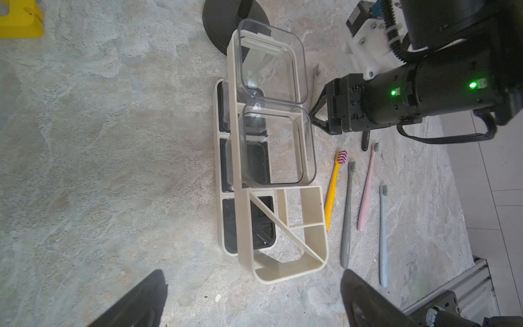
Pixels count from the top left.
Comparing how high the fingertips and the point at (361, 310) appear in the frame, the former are higher.
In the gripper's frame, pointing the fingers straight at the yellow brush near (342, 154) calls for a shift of 16.5cm to the right and 4.0cm down.
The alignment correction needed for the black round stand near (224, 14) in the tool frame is 4.5cm to the left and 16.2cm up.
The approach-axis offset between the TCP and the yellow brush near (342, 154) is 25.5cm.
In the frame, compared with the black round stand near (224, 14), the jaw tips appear lower.
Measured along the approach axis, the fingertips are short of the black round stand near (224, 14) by 28.4cm.
